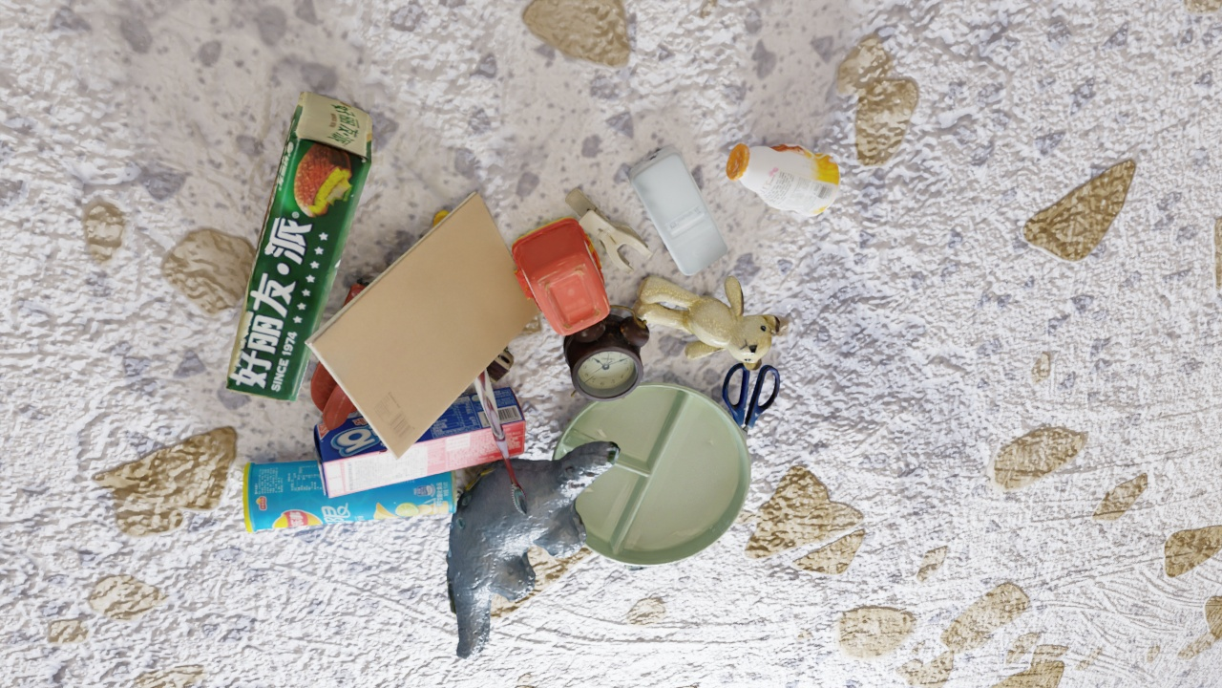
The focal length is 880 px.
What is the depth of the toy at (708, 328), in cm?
91.6
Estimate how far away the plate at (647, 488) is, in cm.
100.0
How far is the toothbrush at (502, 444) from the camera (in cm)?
87.4
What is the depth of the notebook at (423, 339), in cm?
80.1
